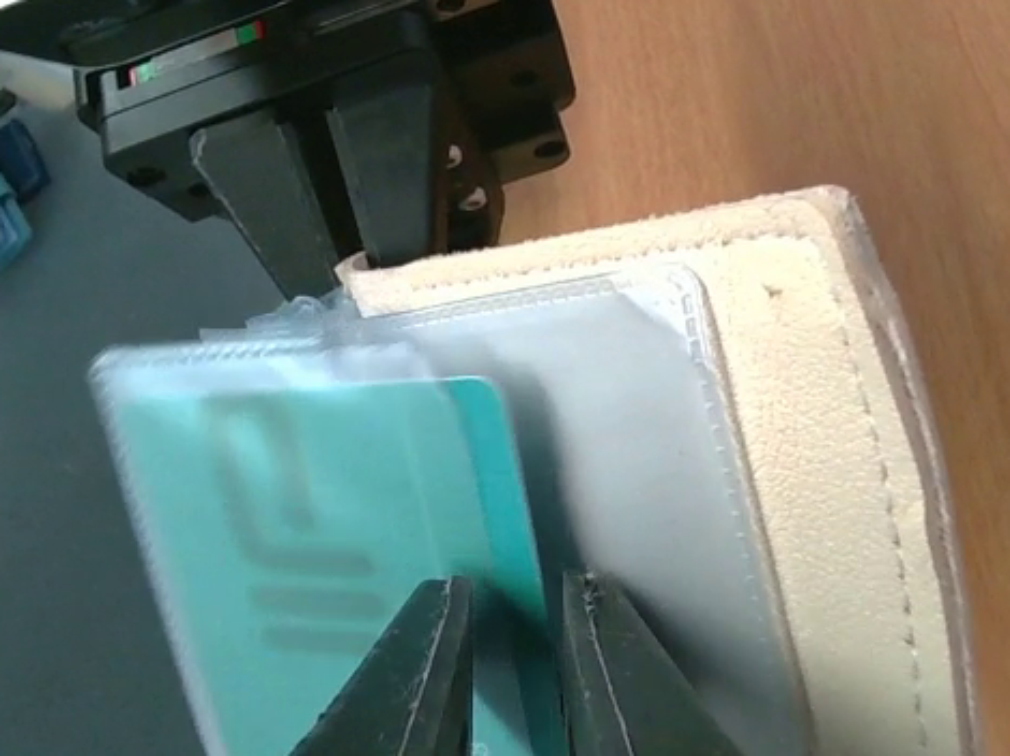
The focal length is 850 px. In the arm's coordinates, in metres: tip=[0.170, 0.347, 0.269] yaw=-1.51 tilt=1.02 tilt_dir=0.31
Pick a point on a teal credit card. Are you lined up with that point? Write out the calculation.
Teal credit card: at (291, 507)
Spot straight below the gripper: (518, 624)
Gap right in the image: about -0.027 m
Gap up in the image: about 0.015 m
Image right, in the arm's axes = (cos(yaw), sin(yaw)) = (cos(-1.51), sin(-1.51)) = (0.061, -0.998)
Image up, in the arm's axes = (-sin(yaw), cos(yaw)) = (0.998, 0.061)
Move = gap right * image right + gap up * image up = -0.027 * (0.061, -0.998) + 0.015 * (0.998, 0.061) = (0.013, 0.028) m
Goal = tip + move = (0.170, 0.347) + (0.013, 0.028) = (0.183, 0.375) m
Distance to move = sqrt(0.013^2 + 0.028^2) = 0.031 m
Lined up (within 0.02 m)? 0.031 >= 0.02, so no
